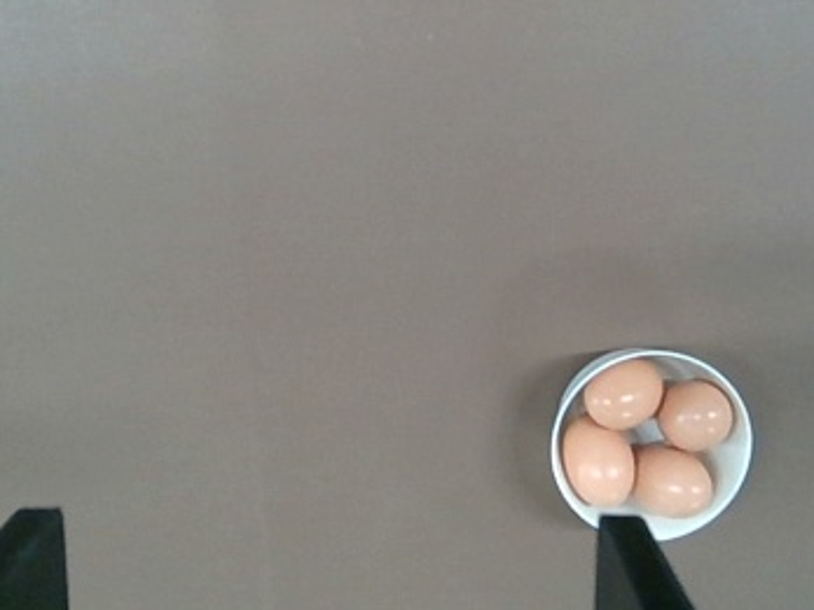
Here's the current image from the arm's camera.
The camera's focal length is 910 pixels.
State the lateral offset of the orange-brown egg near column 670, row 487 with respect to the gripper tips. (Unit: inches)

Right by 6.6in

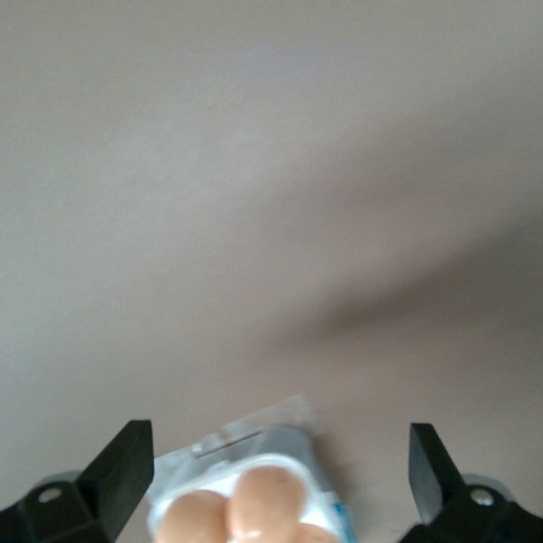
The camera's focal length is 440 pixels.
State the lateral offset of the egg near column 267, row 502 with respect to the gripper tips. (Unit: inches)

Left by 0.6in

